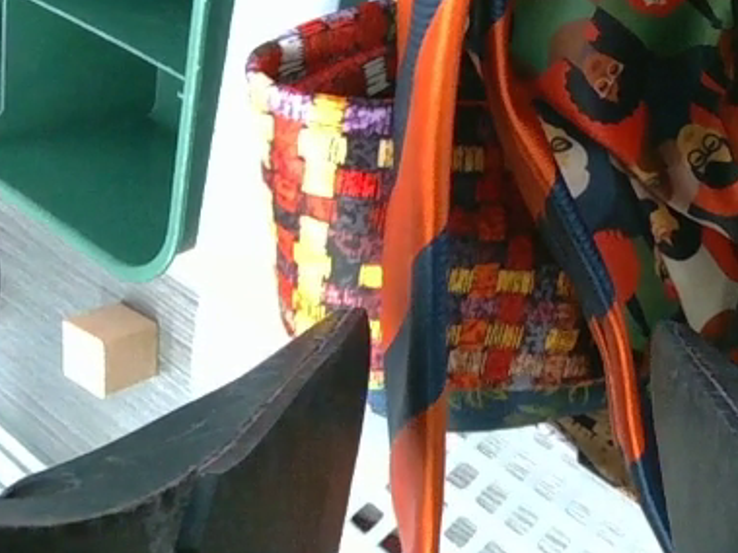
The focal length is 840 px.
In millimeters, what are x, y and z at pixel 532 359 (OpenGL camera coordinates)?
(37, -19, -186)

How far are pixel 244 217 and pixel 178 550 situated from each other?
132 millimetres

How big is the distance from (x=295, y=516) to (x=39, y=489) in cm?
3.7

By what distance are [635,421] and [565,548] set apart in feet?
0.253

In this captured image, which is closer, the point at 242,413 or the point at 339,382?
the point at 242,413

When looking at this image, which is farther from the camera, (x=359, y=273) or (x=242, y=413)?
(x=359, y=273)

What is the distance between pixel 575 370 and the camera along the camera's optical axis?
191 mm

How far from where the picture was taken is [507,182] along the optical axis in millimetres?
170

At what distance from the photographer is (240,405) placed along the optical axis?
10.4 centimetres

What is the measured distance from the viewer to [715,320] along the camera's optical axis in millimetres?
180

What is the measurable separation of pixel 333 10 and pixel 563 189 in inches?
2.74

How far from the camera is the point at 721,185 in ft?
0.556

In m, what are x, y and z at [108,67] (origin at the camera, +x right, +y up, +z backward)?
(-0.101, 0.083, -0.353)

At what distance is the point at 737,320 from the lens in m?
0.143

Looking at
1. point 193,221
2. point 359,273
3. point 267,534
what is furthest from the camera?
point 193,221

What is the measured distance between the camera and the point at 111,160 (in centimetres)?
33.8

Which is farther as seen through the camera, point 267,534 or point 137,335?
point 137,335

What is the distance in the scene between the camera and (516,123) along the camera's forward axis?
0.476ft

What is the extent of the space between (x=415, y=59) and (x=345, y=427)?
0.193 ft

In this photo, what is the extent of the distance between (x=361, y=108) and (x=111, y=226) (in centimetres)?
16.2

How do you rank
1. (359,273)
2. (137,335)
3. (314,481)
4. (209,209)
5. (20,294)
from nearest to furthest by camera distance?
(314,481) → (359,273) → (209,209) → (137,335) → (20,294)

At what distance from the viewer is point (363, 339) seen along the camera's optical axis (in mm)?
153

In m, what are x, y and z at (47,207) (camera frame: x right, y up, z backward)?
(-0.104, 0.023, -0.301)
